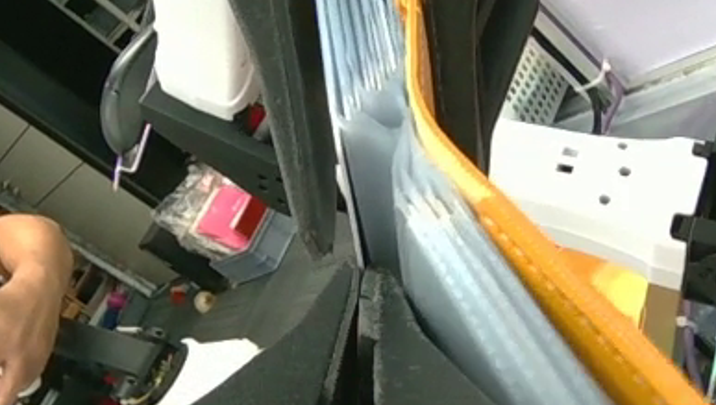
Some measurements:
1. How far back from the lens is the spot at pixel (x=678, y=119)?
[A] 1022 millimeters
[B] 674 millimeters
[B]
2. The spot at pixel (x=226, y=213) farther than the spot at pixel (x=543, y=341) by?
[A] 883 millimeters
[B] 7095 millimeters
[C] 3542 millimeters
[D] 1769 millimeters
[C]
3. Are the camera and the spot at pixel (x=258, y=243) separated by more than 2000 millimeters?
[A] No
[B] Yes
[B]
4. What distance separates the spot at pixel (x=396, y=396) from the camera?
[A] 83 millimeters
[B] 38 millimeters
[A]
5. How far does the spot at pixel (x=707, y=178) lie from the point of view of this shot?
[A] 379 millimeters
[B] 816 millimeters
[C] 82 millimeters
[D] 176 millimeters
[A]
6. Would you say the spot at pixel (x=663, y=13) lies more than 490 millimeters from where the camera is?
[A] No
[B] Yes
[B]
